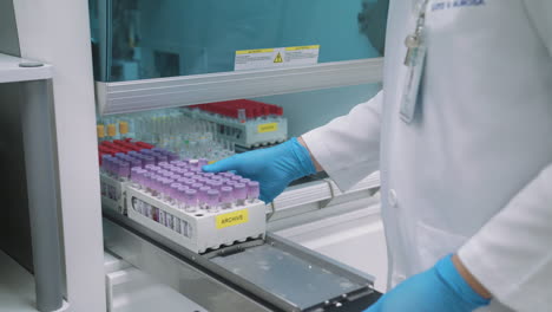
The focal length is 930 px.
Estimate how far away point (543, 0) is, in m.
1.095
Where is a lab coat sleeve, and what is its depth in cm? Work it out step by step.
Position in the image: (349, 143)
Endpoints: (329, 175), (382, 92)
Span in the image = √((382 - 329)² + (175 - 92)²) = 98 px
True span ≈ 15.7 cm
Depth = focal length × true span / span in the image = 930 × 15.7 / 98 = 149.0 cm
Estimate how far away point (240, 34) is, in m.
1.547
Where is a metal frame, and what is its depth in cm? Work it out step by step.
Position in the image: (232, 86)
Endpoints: (98, 98), (381, 70)
Span in the image = √((381 - 98)² + (98 - 70)²) = 284 px
True span ≈ 47.0 cm
Depth = focal length × true span / span in the image = 930 × 47.0 / 284 = 153.9 cm
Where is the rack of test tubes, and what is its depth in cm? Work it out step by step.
Position in the image: (179, 196)
Endpoints: (100, 164), (264, 229)
Span in the image = √((264 - 100)² + (229 - 164)²) = 176 px
True span ≈ 26.0 cm
Depth = focal length × true span / span in the image = 930 × 26.0 / 176 = 137.4 cm
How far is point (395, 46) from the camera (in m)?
1.310
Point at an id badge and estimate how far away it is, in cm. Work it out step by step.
Position in the image: (412, 82)
Endpoints: (405, 122), (422, 41)
Span in the image = √((422 - 405)² + (122 - 41)²) = 83 px
True span ≈ 10.8 cm
Depth = focal length × true span / span in the image = 930 × 10.8 / 83 = 121.0 cm
